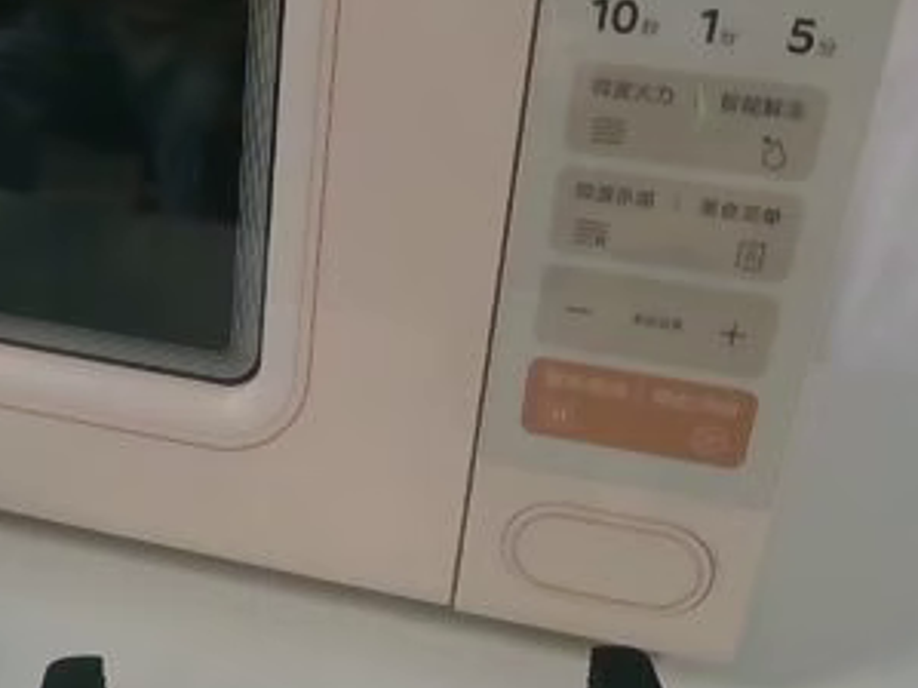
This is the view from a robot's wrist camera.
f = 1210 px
- In the real world, how wide is the orange rectangular key?
(1) 2.2 centimetres
(2) 4.1 centimetres
- 1
- Before I go further, how long is the button?
(1) 5.9 centimetres
(2) 10.5 centimetres
- 1
- Give an estimate of the overall length of the orange rectangular key.
(1) 5.9 centimetres
(2) 11.1 centimetres
- 1
